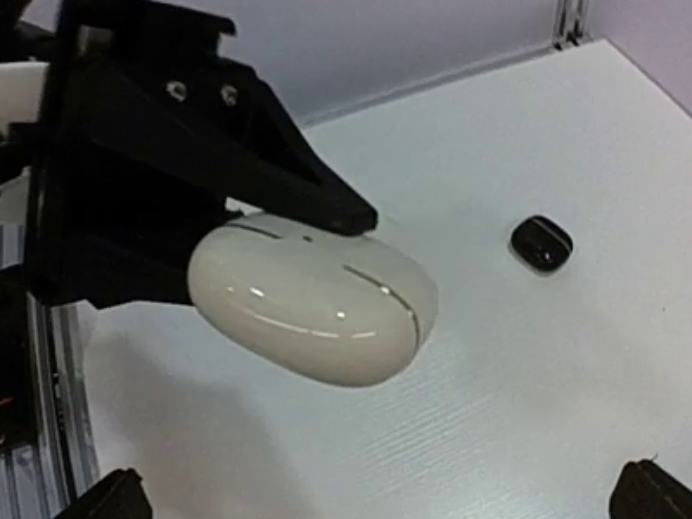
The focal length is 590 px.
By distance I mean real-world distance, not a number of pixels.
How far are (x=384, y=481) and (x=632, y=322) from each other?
0.808 feet

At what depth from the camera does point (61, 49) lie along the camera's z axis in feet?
0.486

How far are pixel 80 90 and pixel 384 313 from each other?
9.9 cm

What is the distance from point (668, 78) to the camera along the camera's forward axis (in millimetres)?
611

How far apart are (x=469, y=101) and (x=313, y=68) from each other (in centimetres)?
18.3

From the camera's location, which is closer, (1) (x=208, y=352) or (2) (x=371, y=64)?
(1) (x=208, y=352)

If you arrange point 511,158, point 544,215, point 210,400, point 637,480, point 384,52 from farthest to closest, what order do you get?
point 384,52, point 511,158, point 544,215, point 210,400, point 637,480

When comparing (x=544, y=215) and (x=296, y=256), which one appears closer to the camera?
(x=296, y=256)

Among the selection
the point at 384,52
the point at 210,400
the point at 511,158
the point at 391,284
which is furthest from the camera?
the point at 384,52

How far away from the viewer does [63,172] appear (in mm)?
149

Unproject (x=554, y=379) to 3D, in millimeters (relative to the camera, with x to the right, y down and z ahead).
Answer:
(164, 98, 445)

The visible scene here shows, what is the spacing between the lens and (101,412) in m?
0.466

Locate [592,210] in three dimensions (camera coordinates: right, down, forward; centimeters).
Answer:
(23.8, -4.5, 53.5)

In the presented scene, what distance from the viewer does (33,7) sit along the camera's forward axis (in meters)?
0.468

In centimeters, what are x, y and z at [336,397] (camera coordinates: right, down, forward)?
(-0.8, 10.9, 45.9)

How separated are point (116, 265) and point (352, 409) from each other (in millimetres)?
330

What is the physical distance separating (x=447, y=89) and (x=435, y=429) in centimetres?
39.7

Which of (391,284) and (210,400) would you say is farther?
(210,400)

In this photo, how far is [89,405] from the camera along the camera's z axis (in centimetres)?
47.1

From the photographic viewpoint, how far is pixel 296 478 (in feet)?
1.390

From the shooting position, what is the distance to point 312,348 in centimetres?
11.1

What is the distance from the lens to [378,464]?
424 millimetres

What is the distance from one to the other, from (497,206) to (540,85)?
7.83 inches
